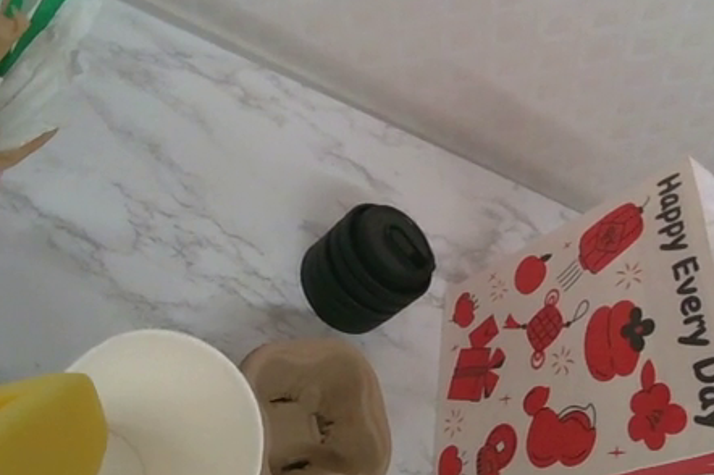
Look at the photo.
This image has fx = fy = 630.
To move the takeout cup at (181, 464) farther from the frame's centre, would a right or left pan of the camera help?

right

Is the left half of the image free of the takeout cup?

no

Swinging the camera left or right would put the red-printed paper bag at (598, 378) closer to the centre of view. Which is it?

right

